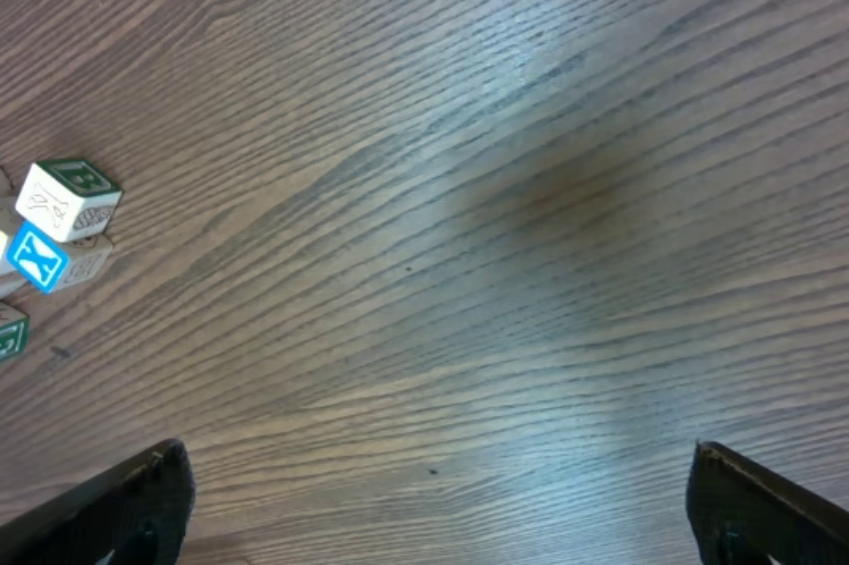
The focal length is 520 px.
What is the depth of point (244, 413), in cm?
31.0
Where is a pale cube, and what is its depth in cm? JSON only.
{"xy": [70, 197], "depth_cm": 25.2}
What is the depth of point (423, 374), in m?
0.278
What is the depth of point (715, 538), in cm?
8.6
